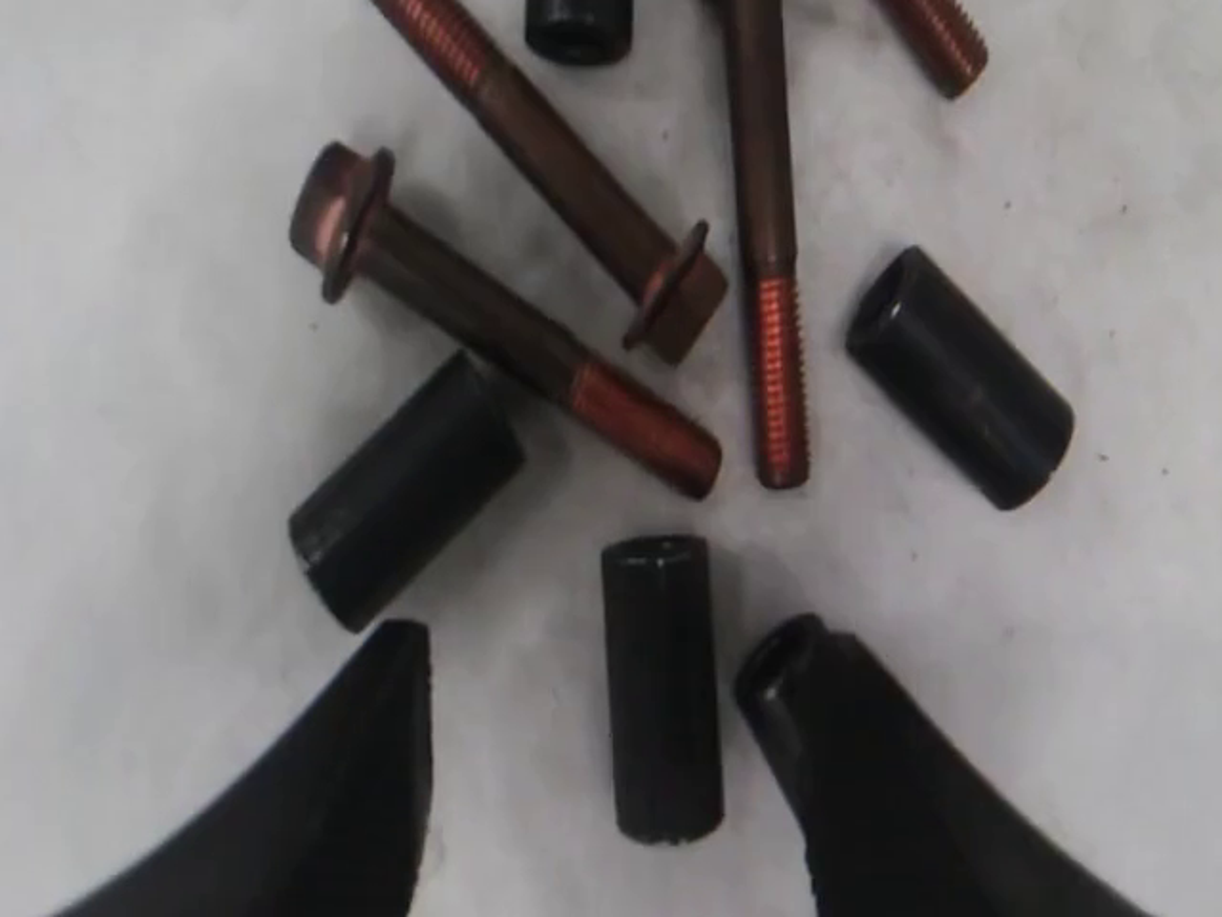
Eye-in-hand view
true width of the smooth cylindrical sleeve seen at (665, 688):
0.016 metres
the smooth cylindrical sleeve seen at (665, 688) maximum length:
0.043 metres
